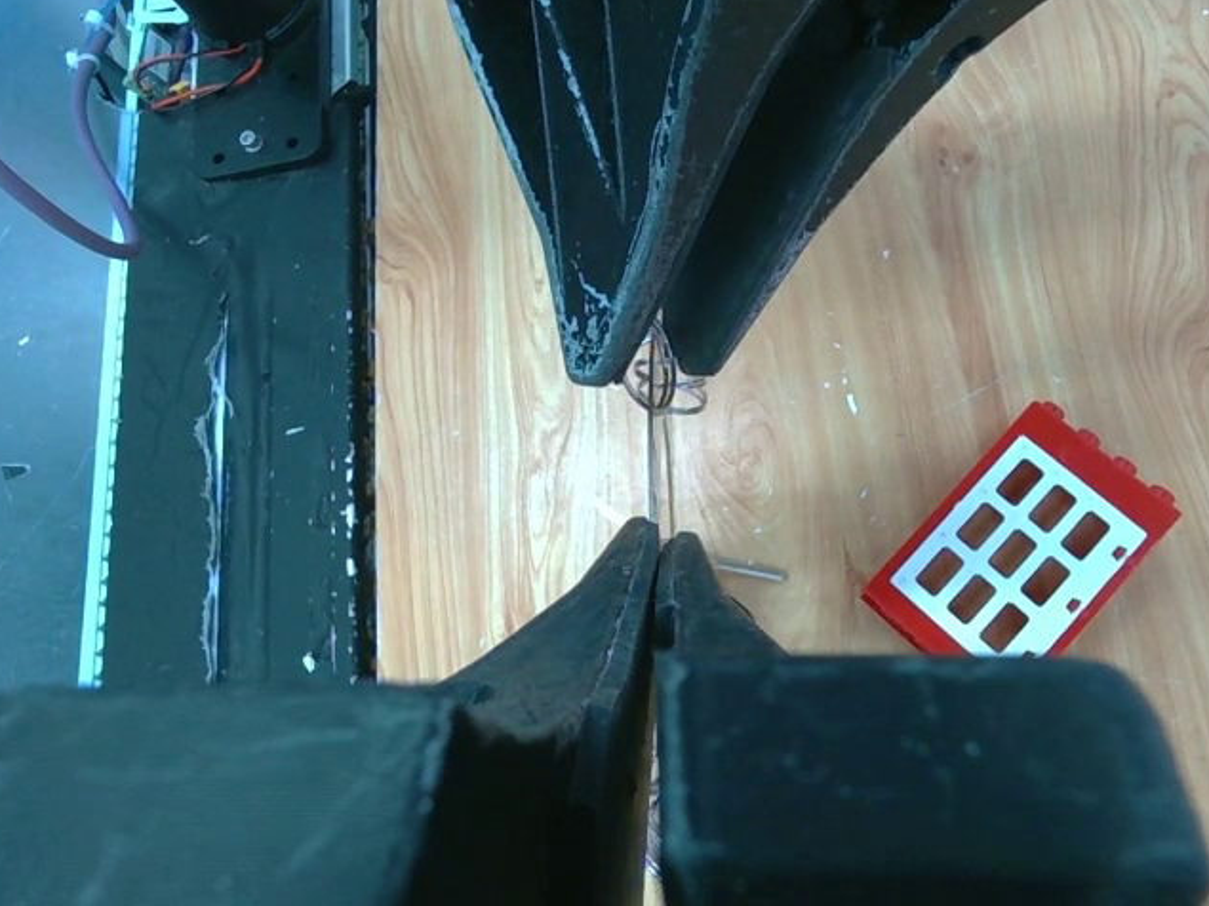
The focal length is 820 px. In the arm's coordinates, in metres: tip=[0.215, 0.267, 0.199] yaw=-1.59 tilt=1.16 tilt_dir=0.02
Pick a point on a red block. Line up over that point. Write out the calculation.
Red block: pixel (1013, 564)
Where the gripper would land: (726, 616)
Offset right in the picture ≈ 0.104 m
Offset up in the picture ≈ 0.015 m
Picture right, in the arm's axes = (cos(yaw), sin(yaw)) = (cos(-1.59), sin(-1.59)) = (-0.019, -1.000)
Picture up, in the arm's axes = (-sin(yaw), cos(yaw)) = (1.000, -0.019)
Move = offset right * picture right + offset up * picture up = 0.104 * (-0.019, -1.000) + 0.015 * (1.000, -0.019) = (0.013, -0.104) m
New position = tip + move = (0.215, 0.267) + (0.013, -0.104) = (0.228, 0.163) m
Distance to move = sqrt(0.013^2 + (-0.104)^2) = 0.105 m
Lined up before moving (within 0.02 m)? 0.105 >= 0.02, so no
